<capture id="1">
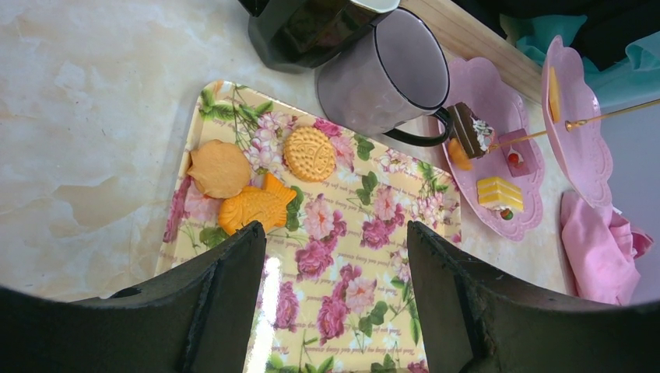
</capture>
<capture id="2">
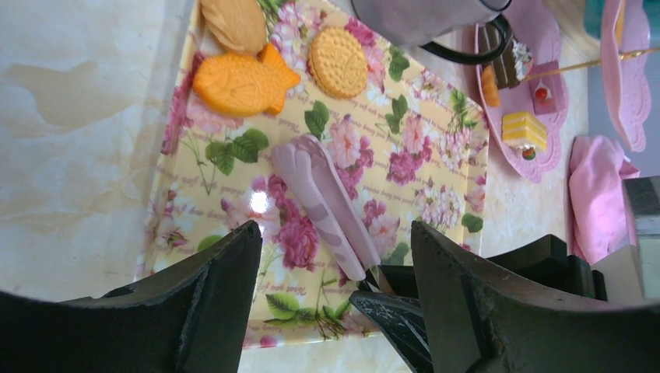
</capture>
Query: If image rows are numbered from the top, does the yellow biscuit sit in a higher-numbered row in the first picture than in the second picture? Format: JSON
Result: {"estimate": "yes"}
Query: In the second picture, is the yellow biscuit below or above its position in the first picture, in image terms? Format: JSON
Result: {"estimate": "above"}
